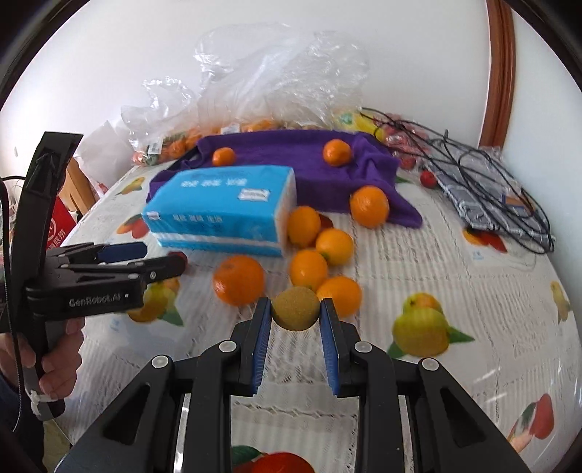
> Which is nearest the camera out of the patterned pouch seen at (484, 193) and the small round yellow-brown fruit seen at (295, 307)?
small round yellow-brown fruit
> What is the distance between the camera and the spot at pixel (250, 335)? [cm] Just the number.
8.2
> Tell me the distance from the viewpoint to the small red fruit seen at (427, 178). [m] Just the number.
0.287
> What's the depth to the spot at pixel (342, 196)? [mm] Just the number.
245
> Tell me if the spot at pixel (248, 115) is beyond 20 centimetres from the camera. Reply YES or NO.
YES.
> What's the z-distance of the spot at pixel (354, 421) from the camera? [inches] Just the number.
4.3
